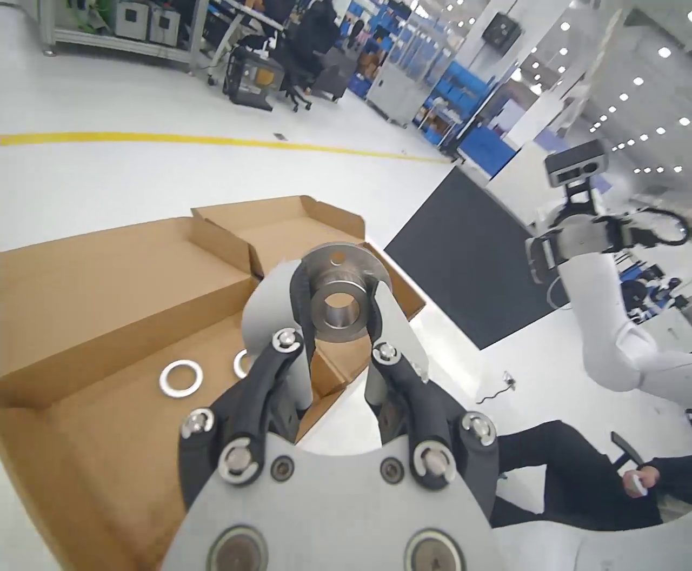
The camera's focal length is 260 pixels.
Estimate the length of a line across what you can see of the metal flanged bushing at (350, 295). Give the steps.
Real span ≈ 5.2 cm
Opposite edges: (342, 243), (357, 338)
Span in the image = √((357 − 342)² + (338 − 243)²) = 96 px
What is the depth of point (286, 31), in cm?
283.4
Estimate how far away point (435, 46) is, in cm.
476.8
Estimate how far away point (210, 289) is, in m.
0.375
